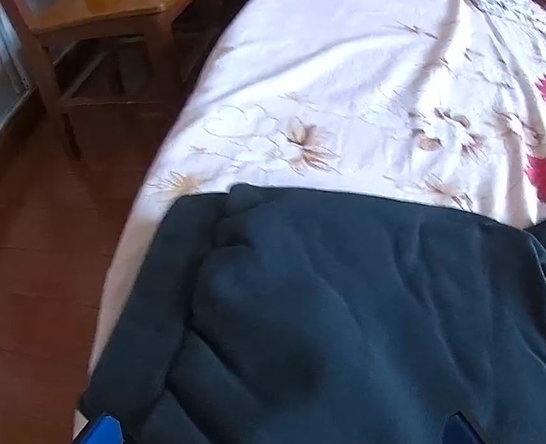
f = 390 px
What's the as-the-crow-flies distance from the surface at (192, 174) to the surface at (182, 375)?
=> Just about 17.4 cm.
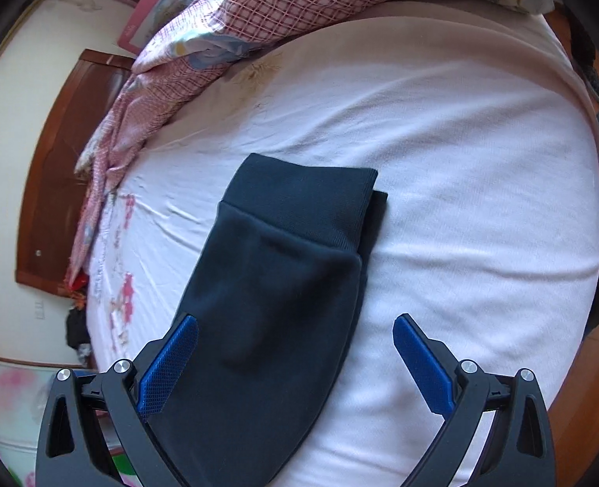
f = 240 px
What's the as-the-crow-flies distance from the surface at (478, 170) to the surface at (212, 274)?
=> Just about 19.4 cm.
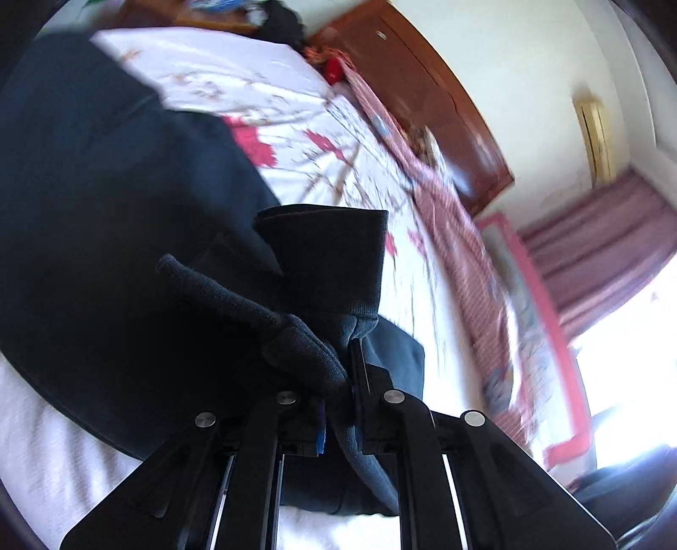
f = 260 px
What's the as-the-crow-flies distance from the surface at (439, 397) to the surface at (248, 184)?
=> Just about 40.7 cm.
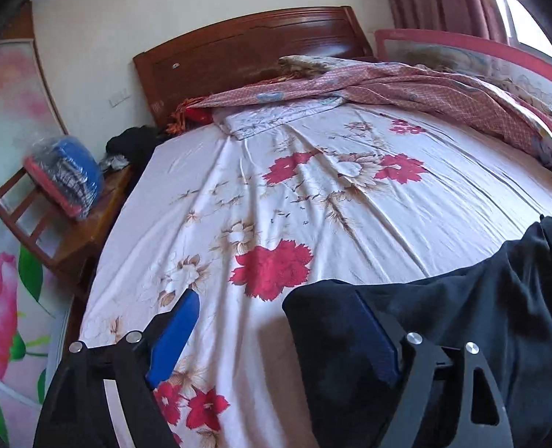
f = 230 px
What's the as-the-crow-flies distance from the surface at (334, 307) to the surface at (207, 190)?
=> Just about 38.2 cm.
